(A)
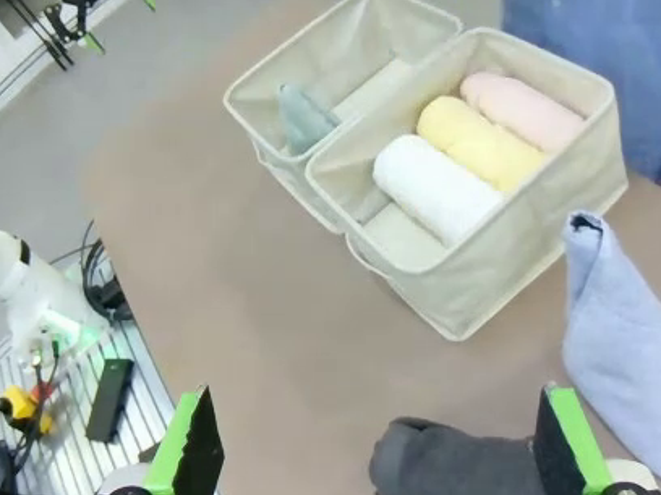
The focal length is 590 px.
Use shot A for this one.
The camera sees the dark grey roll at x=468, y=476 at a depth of 45.4 centimetres.
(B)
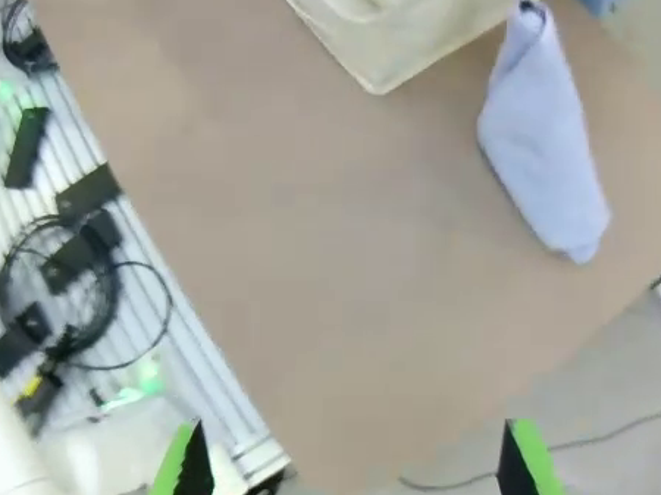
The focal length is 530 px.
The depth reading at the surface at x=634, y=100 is 54.2 centimetres.
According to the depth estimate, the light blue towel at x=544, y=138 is 44.7 centimetres from the camera.
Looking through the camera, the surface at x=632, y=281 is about 51.1 centimetres away.
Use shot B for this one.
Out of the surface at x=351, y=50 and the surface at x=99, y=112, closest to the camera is the surface at x=351, y=50.
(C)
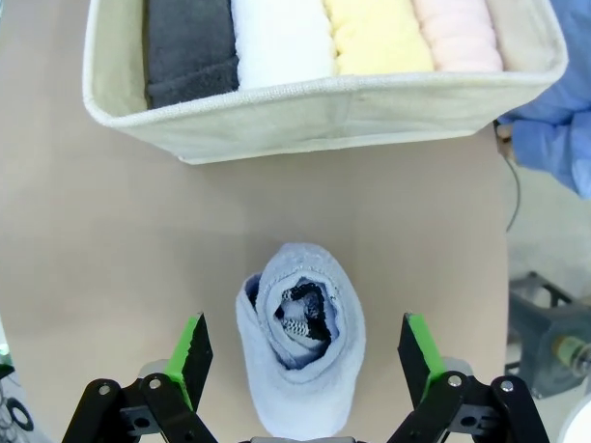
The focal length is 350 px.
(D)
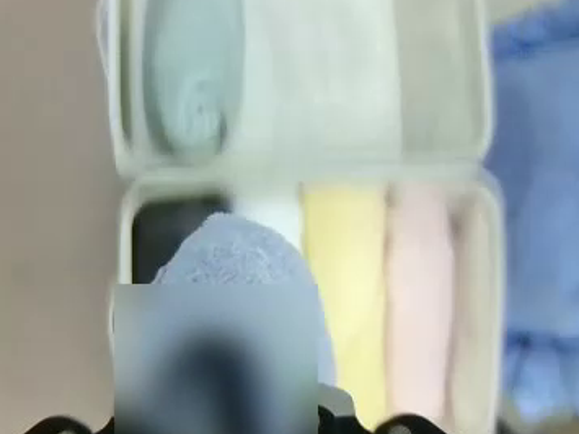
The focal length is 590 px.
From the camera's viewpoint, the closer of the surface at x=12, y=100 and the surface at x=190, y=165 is the surface at x=190, y=165.
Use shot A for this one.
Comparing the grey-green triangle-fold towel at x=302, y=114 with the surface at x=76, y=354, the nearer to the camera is the grey-green triangle-fold towel at x=302, y=114.
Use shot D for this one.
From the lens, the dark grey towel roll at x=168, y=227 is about 42.5 centimetres away.
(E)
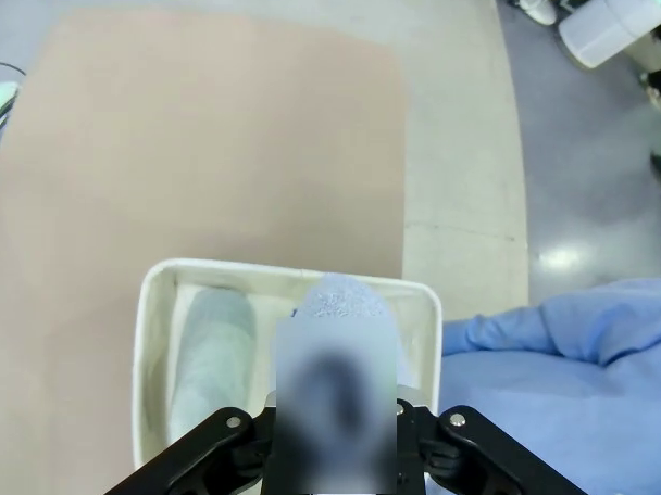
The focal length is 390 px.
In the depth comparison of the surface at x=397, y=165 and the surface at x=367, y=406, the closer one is the surface at x=367, y=406.
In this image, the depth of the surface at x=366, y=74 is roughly 57.2 centimetres.
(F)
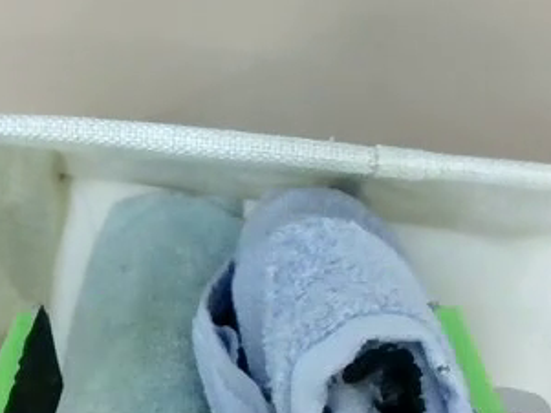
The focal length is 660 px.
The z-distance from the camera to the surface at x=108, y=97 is 31.6 centimetres.
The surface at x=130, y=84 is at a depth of 31.6 centimetres.
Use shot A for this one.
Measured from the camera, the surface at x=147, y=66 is 318.2 centimetres away.
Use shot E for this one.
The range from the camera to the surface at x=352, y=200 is 52.5 centimetres.
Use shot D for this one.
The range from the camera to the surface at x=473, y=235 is 46.1 centimetres.
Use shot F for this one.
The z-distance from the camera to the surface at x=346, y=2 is 31.8 centimetres.
